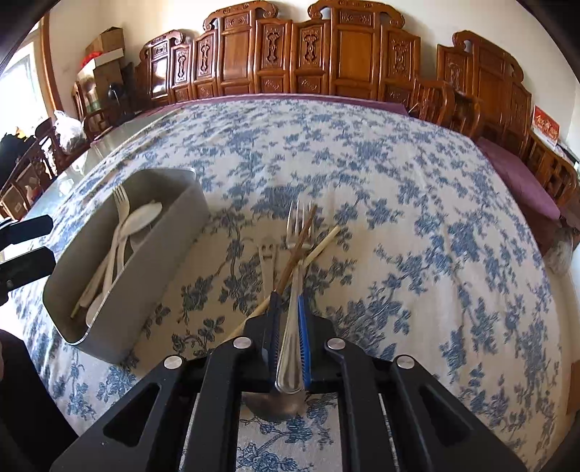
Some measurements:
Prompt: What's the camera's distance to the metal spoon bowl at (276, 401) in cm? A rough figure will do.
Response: 13

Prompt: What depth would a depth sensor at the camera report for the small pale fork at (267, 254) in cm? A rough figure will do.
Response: 21

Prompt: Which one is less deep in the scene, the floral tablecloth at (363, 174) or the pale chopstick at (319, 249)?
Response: pale chopstick

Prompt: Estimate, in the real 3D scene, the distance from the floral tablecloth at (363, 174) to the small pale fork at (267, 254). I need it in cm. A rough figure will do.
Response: 18

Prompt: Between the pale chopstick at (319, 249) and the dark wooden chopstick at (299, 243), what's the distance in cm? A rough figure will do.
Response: 2

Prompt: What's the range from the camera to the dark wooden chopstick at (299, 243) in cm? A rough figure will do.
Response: 21

